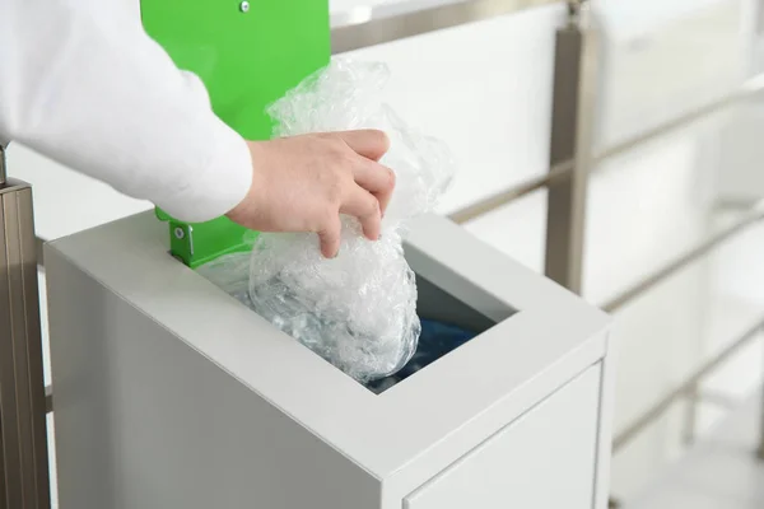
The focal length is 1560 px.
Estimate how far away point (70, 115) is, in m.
1.093
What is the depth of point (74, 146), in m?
1.104
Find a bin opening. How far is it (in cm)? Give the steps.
Location: (429, 309)
Edges: (200, 274), (508, 317)
Span in the image = √((508 - 200)² + (317 - 274)²) = 311 px
Actual span ≈ 28.5 cm
Depth = focal length × actual span / span in the image = 1560 × 28.5 / 311 = 143.0 cm
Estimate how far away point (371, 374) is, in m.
1.323
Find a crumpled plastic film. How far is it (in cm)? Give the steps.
Location: (363, 267)
Edges: (335, 364), (363, 64)
Span in the image = √((363 - 335)² + (364 - 64)²) = 301 px
Actual span ≈ 25.6 cm
Depth = focal length × actual span / span in the image = 1560 × 25.6 / 301 = 132.7 cm
